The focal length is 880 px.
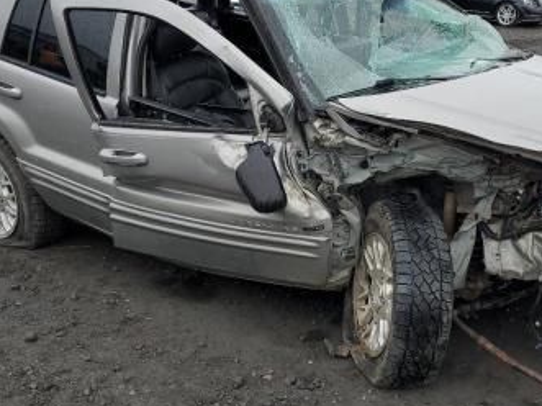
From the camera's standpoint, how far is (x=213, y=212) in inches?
157

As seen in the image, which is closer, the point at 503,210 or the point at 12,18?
the point at 503,210

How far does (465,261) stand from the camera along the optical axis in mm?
3637

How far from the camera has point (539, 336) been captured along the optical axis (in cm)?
412

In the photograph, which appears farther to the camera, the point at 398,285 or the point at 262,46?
the point at 262,46

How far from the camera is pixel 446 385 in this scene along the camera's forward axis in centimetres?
375

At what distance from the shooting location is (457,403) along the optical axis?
11.9ft

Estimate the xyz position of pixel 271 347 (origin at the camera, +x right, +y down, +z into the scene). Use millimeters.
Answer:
(3, 669, 4113)

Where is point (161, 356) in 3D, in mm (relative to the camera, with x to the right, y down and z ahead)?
(-494, 693, 4074)

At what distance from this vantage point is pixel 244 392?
3766 mm

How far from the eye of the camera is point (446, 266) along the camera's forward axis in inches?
137

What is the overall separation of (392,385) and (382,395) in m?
0.07

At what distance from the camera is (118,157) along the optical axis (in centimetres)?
416

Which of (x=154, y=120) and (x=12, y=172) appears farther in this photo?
(x=12, y=172)

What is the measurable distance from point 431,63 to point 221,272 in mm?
1451

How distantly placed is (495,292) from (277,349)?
1.03 m

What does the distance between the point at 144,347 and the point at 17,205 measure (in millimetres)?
1497

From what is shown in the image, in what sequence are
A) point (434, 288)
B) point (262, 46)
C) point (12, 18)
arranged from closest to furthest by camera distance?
point (434, 288) → point (262, 46) → point (12, 18)

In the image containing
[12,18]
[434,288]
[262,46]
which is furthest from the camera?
[12,18]

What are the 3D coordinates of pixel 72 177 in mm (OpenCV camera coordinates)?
(-1007, -132, 4582)

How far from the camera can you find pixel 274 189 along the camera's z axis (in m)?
3.56

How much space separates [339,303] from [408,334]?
3.57 feet

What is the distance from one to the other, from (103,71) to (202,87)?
0.49 meters
